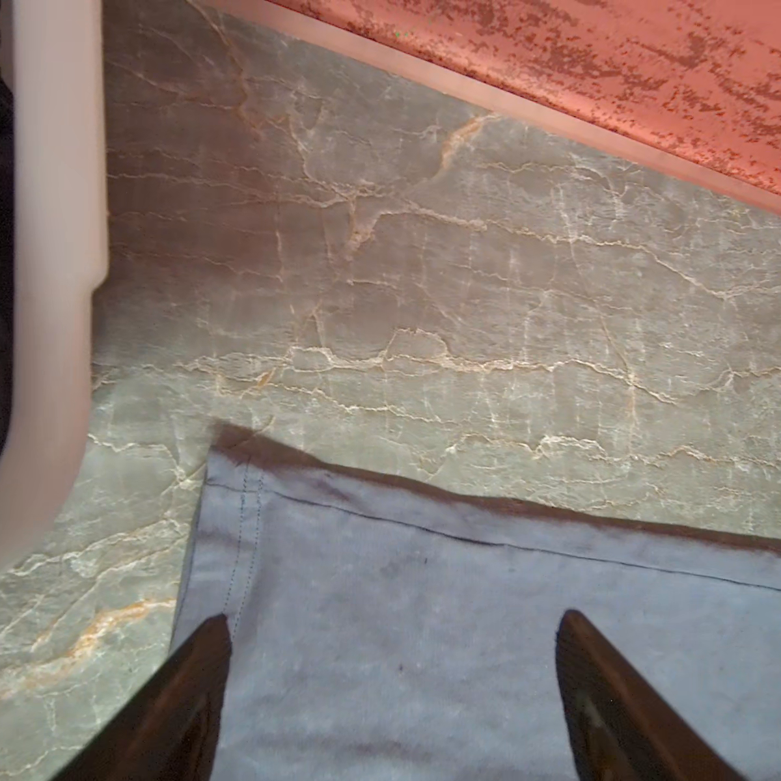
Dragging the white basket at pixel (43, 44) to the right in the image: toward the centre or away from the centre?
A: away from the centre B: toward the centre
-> B: toward the centre
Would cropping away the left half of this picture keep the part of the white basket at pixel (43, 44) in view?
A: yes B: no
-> B: no
